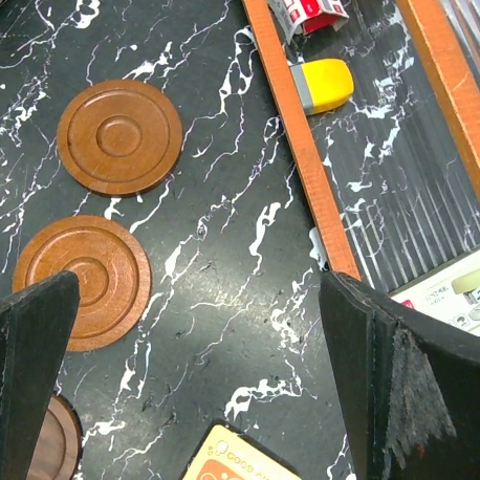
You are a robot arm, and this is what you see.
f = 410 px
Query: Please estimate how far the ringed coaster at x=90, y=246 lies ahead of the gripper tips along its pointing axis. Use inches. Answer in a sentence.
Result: The along-axis distance from the fingertips to the ringed coaster at x=90, y=246 works out to 5.0 in.
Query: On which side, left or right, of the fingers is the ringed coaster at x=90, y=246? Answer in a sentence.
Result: To bring the tool in line with the ringed coaster at x=90, y=246, nudge it left.
